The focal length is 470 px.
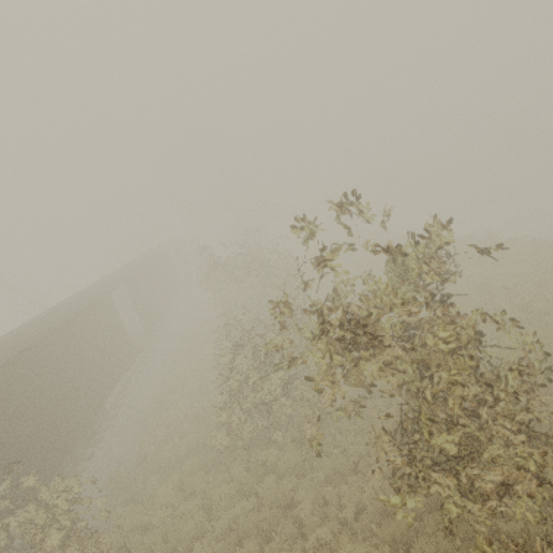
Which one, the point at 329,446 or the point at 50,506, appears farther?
the point at 329,446

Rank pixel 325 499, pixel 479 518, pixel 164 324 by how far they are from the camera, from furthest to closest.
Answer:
pixel 164 324 → pixel 325 499 → pixel 479 518

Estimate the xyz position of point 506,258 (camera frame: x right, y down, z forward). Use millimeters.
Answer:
(11823, -965, 23024)

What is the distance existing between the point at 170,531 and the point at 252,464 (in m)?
2.63

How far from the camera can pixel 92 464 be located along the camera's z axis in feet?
56.5

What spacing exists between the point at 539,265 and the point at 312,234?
16.5 m

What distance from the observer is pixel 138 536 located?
13.0 m

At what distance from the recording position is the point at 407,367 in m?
6.60

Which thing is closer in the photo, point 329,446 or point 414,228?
point 329,446

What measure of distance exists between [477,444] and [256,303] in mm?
17779

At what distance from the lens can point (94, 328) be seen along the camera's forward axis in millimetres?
20930

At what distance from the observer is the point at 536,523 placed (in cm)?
727

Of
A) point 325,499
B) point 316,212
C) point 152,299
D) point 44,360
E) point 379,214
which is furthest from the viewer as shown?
point 316,212

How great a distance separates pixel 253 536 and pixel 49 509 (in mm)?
4498

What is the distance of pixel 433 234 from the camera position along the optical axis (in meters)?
6.96

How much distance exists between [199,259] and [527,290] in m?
30.7

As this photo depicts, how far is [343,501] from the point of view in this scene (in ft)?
36.6

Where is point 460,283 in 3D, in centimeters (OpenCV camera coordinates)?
(884, 28, 2181)

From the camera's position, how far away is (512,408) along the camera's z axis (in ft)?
21.8

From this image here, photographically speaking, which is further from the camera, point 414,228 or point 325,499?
point 414,228
